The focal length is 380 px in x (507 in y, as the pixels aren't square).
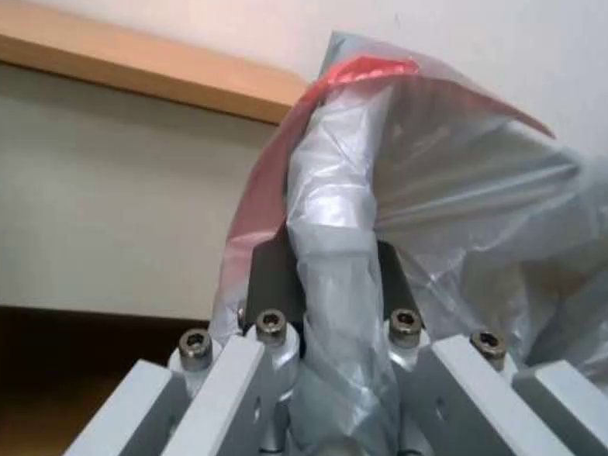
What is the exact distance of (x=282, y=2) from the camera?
0.57 meters

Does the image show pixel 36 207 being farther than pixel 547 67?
No

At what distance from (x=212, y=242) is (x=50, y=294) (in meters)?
0.13

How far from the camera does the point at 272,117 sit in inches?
11.06

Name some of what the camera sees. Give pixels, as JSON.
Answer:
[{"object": "bag", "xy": [453, 181]}]

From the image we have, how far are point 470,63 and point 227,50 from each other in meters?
0.43

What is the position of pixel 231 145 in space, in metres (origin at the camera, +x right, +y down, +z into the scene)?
(-0.056, -0.047, 0.287)

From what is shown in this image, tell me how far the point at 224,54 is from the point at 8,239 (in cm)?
37.3

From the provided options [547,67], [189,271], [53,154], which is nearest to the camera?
[53,154]

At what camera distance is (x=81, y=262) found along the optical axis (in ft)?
0.93

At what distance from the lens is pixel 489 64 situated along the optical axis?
70.7 centimetres

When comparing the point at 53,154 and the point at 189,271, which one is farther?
the point at 189,271

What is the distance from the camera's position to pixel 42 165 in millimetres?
254

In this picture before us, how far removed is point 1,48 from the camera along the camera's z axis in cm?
21.9

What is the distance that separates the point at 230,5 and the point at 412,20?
0.30 meters

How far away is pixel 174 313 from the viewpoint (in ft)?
1.06

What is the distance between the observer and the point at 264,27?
572 mm

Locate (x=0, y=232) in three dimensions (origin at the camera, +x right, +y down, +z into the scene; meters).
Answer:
(-0.221, 0.002, 0.260)
